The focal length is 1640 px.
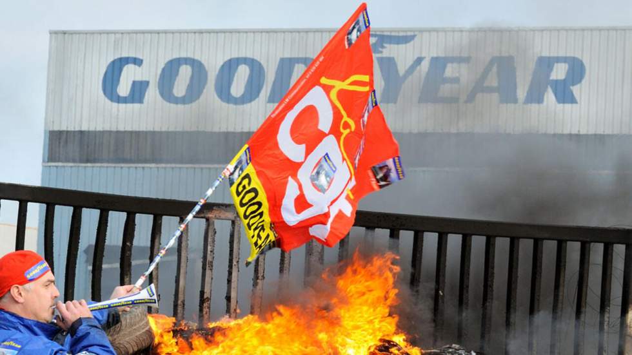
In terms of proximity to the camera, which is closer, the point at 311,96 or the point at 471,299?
the point at 311,96

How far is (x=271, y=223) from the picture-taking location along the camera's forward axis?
10.7 m

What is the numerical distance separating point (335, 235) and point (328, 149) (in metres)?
0.60

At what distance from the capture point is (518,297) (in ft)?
71.3

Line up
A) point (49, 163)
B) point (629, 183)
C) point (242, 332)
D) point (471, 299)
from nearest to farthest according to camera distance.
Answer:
point (242, 332) < point (471, 299) < point (629, 183) < point (49, 163)

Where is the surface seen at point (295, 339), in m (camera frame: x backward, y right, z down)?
(-11.40, -0.15, 1.12)

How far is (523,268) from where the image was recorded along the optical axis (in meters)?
23.2

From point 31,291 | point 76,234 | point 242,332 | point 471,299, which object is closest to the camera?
point 31,291

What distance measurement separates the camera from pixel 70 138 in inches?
1924

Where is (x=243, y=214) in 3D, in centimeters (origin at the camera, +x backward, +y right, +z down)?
(-1049, -46, 23)

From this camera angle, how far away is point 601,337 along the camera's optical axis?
1608 cm

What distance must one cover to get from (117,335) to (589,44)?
117 ft

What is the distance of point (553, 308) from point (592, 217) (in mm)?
9175

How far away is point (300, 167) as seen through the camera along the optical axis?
432 inches

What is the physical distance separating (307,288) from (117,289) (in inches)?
242

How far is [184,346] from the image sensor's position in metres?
10.8

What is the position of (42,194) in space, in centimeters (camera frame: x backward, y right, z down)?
(-1330, -222, 14)

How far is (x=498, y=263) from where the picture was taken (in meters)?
24.5

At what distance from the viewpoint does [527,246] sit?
24203mm

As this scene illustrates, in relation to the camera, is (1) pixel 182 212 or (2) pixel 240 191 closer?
(2) pixel 240 191

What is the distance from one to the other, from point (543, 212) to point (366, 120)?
45.0 feet

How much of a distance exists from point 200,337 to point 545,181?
17.0 metres

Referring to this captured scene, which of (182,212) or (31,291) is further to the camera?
(182,212)
